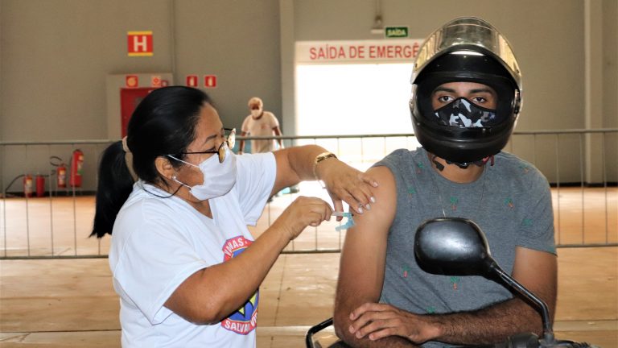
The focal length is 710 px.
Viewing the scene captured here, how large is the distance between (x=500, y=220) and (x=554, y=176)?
13.5m

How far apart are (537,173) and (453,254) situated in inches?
37.4

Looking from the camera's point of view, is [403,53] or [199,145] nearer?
[199,145]

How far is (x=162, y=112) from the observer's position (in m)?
2.09

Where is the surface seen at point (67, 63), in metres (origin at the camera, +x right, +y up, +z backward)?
(-5.11, 2.34, -14.95)

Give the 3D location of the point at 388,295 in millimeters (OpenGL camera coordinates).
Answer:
(230, -351, -2045)

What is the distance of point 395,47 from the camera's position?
1467cm

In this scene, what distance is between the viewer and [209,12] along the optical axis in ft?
48.5

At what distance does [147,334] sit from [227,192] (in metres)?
0.56

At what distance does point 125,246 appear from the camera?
6.24ft

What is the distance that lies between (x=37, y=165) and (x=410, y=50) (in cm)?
821

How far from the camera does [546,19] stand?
1473 cm

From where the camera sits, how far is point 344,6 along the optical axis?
14695mm

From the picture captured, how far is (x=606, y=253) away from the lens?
7098 millimetres

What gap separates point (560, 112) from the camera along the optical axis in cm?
1485

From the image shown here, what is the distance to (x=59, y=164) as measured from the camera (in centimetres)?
1473

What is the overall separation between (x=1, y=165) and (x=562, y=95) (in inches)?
469

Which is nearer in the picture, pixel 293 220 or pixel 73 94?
pixel 293 220

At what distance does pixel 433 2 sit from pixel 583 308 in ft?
34.8

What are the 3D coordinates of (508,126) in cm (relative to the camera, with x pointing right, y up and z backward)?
(58, 14, -205)
